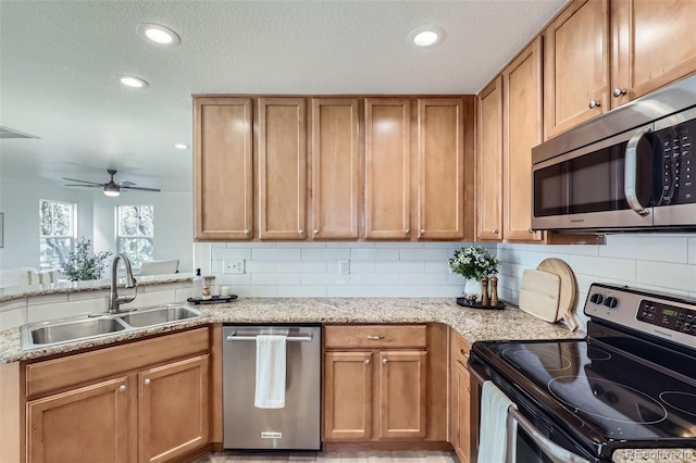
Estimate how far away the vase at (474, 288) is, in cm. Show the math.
Endpoints: (473, 278), (473, 299)
True span: about 14.8 cm
Span in pixels = 299 - 278 = 21 px
Focal length: about 330 px
Distance = focal length * true span / span in pixels = 330 * 14.8 / 21 = 232.6 cm
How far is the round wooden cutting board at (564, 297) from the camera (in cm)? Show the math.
Endpoints: (547, 258), (576, 330)
True span: about 41.7 cm
Span in pixels = sqrt((576 - 547)^2 + (330 - 258)^2) = 78 px
Distance = focal length * true span / span in pixels = 330 * 41.7 / 78 = 176.4 cm
